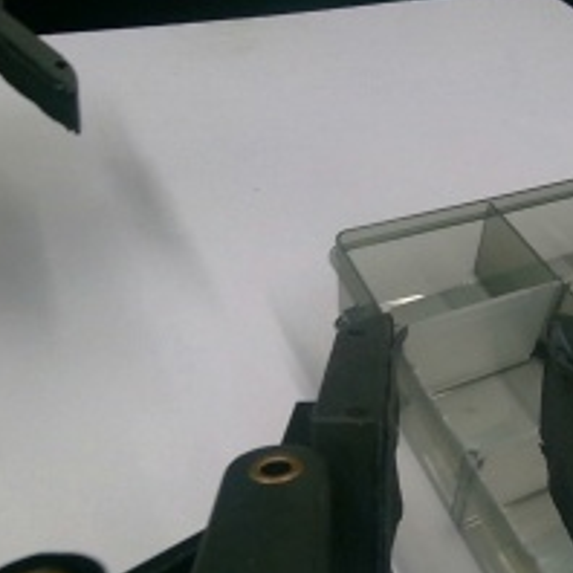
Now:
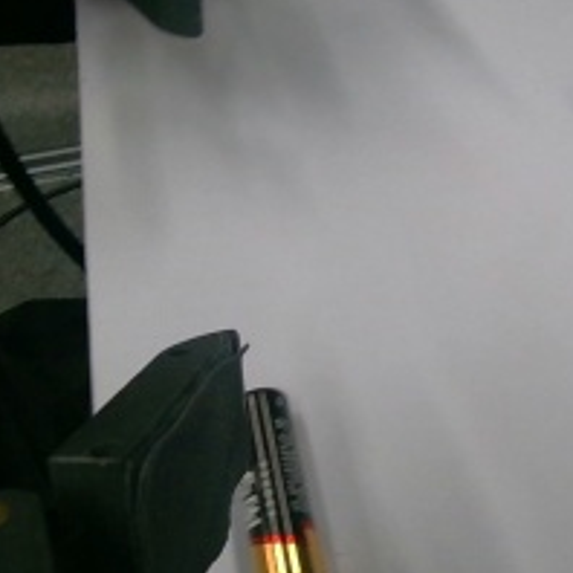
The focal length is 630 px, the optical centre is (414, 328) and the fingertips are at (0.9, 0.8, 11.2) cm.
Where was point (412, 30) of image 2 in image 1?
[134, 233]
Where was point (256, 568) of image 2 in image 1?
out of view
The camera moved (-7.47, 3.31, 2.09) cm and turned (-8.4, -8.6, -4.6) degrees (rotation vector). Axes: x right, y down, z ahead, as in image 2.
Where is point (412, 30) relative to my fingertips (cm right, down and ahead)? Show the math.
In image 1: (134, 233)
Lens distortion: small
Without the rotation = (134, 233) rotated by (8.4, 8.6, 4.6) degrees = (245, 125)
Disparity in x = 245 - 412 = -167 px
Pixels from centre = 245 - 414 = -169 px
Depth = (focal length * move right - pixels from centre * move ahead) / disparity = (630 * (-7.47) - (-169) * 2.09) / (-167) = (-4706.1 - (-353.21)) / (-167) = -4352.89 / (-167) = 26.1 cm
Right of the camera ≈ -0.1 cm
Down from the camera ≈ -12.5 cm
From the fingertips = (right, down, depth) - fingertips = (-0.1, -12.5, 26.1) - (0.9, 0.8, 11.2) = (-1.0, -13.3, 14.9) cm
Between the fingers? no
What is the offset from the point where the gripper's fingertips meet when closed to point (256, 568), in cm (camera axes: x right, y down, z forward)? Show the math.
In image 1: out of view, so can't triangulate
Estimated depth ≈ 12.8 cm
Right of the camera = (x - centre x) * depth / focal length = (256 - 414) * 12.8 / 630 = -3.2 cm
Down from the camera = (y - centre y) * depth / focal length = (568 - 328) * 12.8 / 630 = 4.9 cm
From the fingertips = (right, down, depth) - fingertips = (-3.2, 4.9, 12.8) - (0.9, 0.8, 11.2) = (-4.1, 4.1, 1.6) cm
Between the fingers? no
